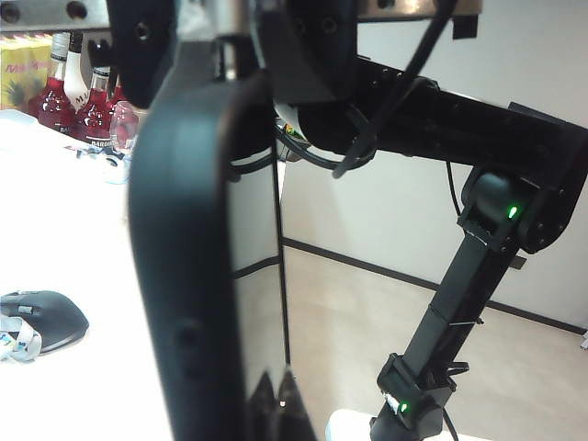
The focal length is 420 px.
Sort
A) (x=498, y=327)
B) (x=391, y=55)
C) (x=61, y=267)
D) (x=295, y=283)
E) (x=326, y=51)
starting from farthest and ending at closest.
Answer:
(x=498, y=327) > (x=295, y=283) > (x=391, y=55) > (x=61, y=267) > (x=326, y=51)

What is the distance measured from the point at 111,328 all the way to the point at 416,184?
2.068 m

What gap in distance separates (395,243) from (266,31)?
2.549 metres

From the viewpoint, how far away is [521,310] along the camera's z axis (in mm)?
2690

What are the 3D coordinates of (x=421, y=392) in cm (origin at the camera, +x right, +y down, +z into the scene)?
(13.2, 19.0, 46.4)

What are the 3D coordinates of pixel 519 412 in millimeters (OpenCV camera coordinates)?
(985, 863, 1895)

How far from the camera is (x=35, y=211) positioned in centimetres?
73.0

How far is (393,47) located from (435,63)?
21.8 cm

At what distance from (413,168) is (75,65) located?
183.6cm

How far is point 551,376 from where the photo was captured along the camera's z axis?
2247 millimetres

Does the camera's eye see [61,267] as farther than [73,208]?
No

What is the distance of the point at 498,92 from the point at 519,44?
222 millimetres

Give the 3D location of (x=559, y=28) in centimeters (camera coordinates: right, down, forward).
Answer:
(117.2, -88.3, 190.2)

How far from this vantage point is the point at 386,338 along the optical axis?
2.096 metres

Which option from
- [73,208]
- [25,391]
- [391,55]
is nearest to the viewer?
[25,391]

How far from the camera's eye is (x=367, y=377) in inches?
70.87

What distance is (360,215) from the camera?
2.500 metres

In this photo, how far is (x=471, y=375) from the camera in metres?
2.013

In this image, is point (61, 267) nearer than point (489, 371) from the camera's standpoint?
Yes

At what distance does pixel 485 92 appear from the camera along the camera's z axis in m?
2.046

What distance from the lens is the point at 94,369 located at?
0.518 m

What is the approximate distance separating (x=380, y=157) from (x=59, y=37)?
178.0 cm

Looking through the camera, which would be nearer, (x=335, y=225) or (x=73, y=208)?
(x=73, y=208)
